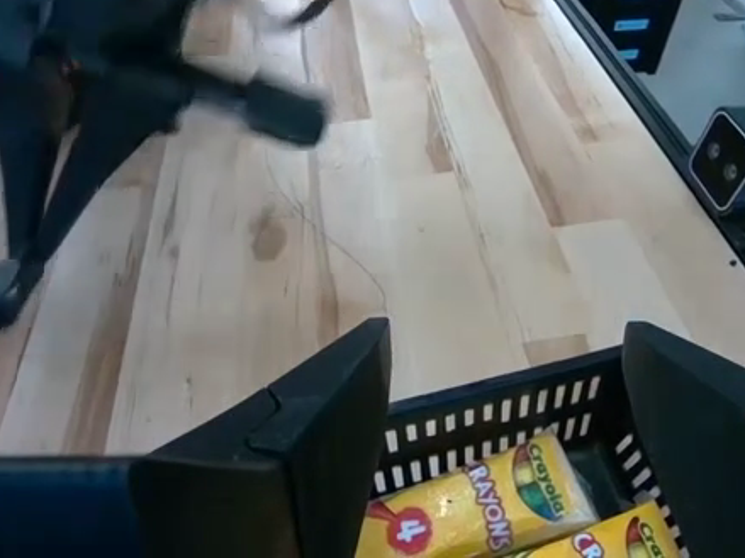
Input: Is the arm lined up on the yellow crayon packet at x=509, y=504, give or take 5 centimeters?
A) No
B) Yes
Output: A
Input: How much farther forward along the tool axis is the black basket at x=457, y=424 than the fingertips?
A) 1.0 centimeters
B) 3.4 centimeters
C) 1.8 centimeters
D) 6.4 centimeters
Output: D
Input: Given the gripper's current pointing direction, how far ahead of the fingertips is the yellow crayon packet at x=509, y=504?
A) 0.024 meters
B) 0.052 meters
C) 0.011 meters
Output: B
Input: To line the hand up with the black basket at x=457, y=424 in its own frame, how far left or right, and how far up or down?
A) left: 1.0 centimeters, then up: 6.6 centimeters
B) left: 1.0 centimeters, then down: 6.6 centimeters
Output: B
